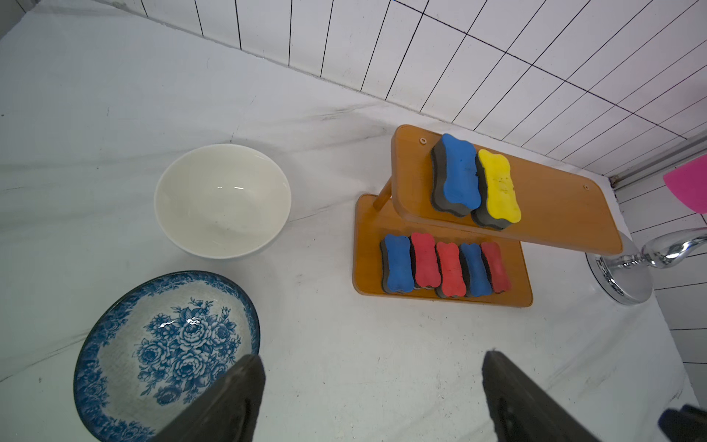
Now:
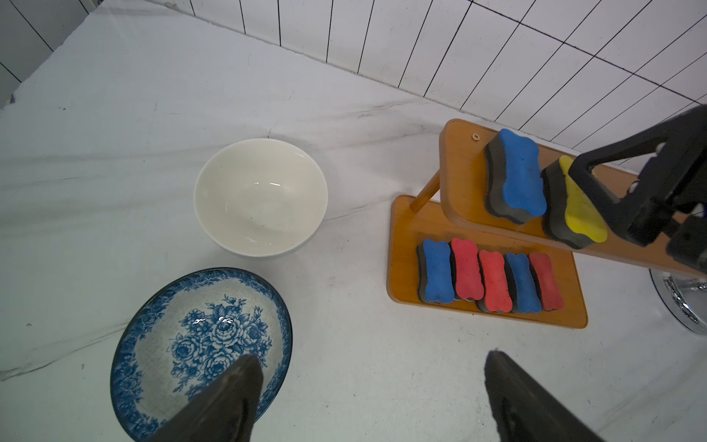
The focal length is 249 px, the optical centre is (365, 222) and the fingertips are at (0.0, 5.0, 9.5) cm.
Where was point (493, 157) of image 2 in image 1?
[437, 159]
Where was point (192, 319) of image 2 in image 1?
[158, 323]
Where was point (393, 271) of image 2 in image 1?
[358, 265]
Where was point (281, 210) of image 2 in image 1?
[246, 212]
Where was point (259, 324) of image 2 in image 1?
[228, 323]
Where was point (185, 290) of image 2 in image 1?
[149, 295]
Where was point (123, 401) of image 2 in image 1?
[88, 406]
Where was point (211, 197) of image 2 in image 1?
[173, 203]
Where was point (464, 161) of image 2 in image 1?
[413, 163]
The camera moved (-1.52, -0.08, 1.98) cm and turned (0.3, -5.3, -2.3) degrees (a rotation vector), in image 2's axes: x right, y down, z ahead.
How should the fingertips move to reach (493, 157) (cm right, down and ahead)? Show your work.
In image 1: (437, 159)
Lens distortion: small
With the camera's turn undone = (437, 159) rotated by (-0.3, 5.3, 2.3) degrees = (465, 162)
Disparity in x = 465 - 493 = -28 px
Pixels from centre = 465 - 365 = 100 px
Depth = (focal length * move right - pixels from centre * move ahead) / disparity = (249 * (-1.52) - 100 * 1.98) / (-28) = (-378.48 - 198) / (-28) = -576.48 / (-28) = 20.6 cm
Right of the camera: about 10.6 cm
Down from the camera: about -5.0 cm
From the fingertips = (right, down, depth) - fingertips = (10.6, -5.0, 20.6) - (0.0, 5.0, 9.5) = (10.6, -10.0, 11.1) cm
Between the fingers? no
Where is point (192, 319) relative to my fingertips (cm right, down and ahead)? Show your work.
In image 1: (158, 323)
Lens distortion: small
With the camera's turn undone = (158, 323) rotated by (-0.3, 5.3, 2.3) degrees = (190, 310)
Disparity in y = 310 - 319 = -9 px, too small to triangulate
Depth by eye: about 22.1 cm
Right of the camera: about -15.5 cm
Down from the camera: about 8.1 cm
From the fingertips = (right, down, depth) - fingertips = (-15.5, 8.1, 22.1) - (0.0, 5.0, 9.5) = (-15.5, 3.1, 12.6) cm
Between the fingers? no
